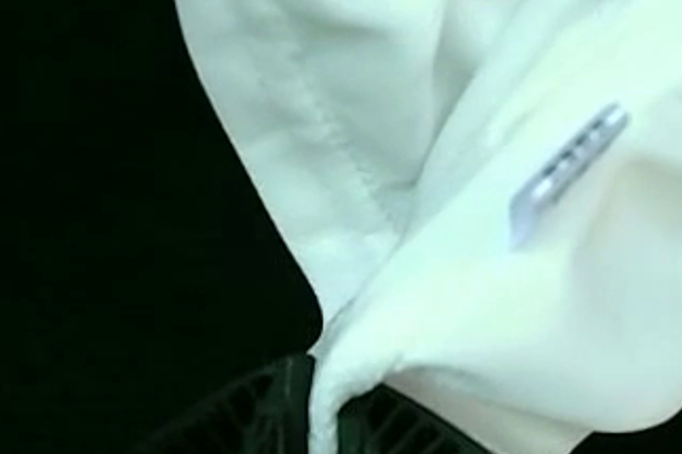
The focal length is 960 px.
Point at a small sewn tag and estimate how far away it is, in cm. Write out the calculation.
Position in the image: (566, 172)
Opposite edges: (511, 229), (618, 106)
Size in the image = √((618 − 511)² + (229 − 106)²) = 163 px
Actual size ≈ 2.3 cm
Distance = focal length × actual size ÷ size in the image = 960 × 2.3 ÷ 163 = 13.5 cm
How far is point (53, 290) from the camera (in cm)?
17.0
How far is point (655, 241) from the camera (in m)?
0.150
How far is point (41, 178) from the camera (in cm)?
16.0
